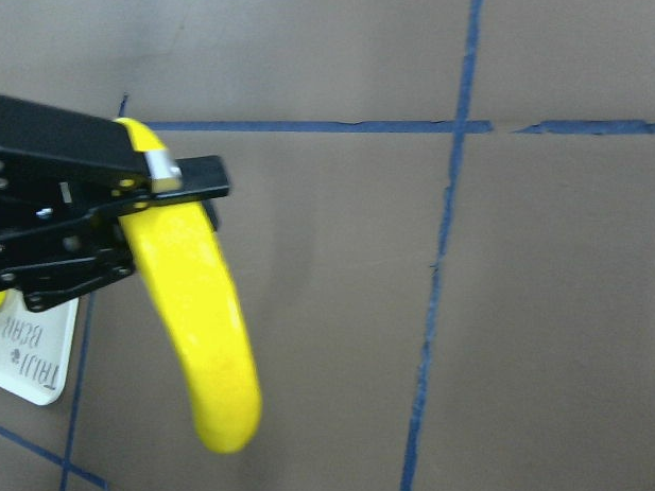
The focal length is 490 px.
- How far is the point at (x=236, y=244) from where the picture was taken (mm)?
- 482 millimeters or so.
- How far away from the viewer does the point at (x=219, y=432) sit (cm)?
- Roughly 27 centimeters.
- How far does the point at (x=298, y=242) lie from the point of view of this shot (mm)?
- Depth: 449 millimeters.
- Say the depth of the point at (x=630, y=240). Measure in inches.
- It's 13 inches away.
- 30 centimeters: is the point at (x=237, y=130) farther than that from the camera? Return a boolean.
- true
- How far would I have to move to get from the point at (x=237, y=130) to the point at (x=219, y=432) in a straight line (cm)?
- Roughly 31 centimeters in a straight line.
